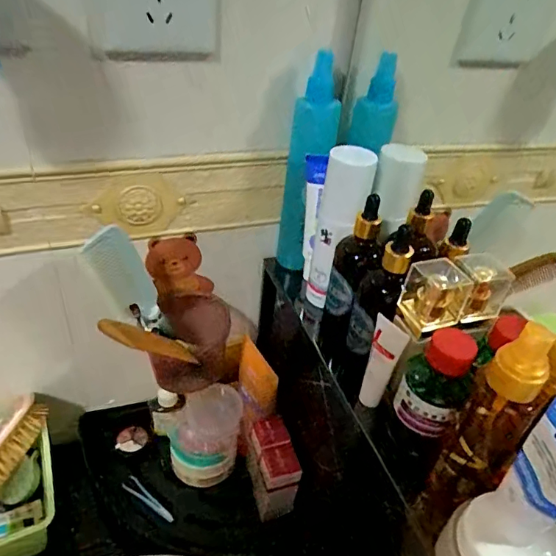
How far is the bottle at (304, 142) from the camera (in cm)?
45.5
